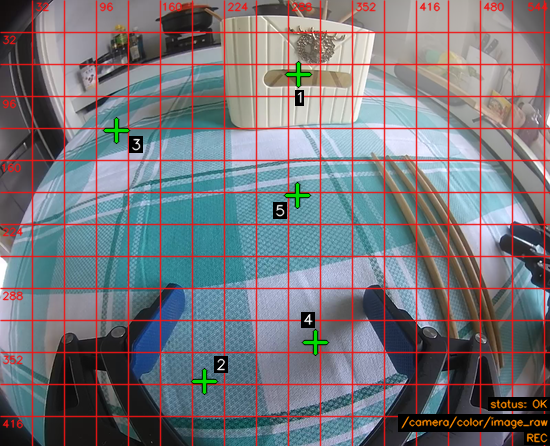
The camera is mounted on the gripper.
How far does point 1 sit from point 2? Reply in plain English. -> About 24.9 centimeters, straight-line.
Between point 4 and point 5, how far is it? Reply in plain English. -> Somewhere around 10.1 centimeters.
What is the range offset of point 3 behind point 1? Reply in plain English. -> My estimate is 7.7 centimeters.
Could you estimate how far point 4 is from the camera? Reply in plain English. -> Its depth is about 9.6 centimeters.
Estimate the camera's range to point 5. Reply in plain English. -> Estimated at 15.4 centimeters.
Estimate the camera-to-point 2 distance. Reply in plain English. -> About 8.2 centimeters from the camera.
